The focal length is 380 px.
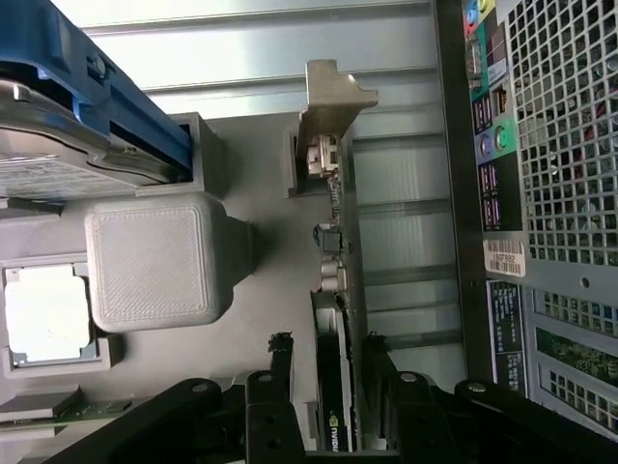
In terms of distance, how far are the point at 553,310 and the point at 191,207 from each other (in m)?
0.186

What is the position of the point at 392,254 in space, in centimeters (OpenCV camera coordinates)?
(5.0, 1.1, 22.5)

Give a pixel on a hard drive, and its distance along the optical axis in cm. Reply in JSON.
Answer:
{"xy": [58, 165], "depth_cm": 12.4}

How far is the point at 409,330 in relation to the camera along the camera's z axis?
0.738 feet

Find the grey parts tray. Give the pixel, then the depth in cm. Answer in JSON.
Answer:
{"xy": [260, 280], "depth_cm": 21.9}

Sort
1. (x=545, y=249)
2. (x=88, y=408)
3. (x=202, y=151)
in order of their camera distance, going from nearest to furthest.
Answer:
(x=545, y=249) → (x=202, y=151) → (x=88, y=408)

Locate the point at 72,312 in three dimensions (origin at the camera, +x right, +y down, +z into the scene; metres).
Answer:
(-0.125, 0.040, 0.200)

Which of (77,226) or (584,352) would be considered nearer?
(584,352)

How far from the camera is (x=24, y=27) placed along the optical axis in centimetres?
6.9

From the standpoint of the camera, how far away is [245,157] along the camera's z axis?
0.219m

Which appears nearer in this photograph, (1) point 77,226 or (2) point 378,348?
(2) point 378,348

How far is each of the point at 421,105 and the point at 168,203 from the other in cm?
18.7

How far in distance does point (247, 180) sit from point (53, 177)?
0.098 metres

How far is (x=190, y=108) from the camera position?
0.225 m

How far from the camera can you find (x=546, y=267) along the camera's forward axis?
0.159 meters

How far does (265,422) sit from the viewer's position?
82 millimetres

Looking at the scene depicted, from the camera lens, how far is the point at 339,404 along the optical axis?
5.70 inches

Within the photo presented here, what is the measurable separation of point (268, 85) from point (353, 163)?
6.9cm

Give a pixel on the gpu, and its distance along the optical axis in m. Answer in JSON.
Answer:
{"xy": [335, 290], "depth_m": 0.152}

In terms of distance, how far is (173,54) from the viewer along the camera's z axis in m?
0.224
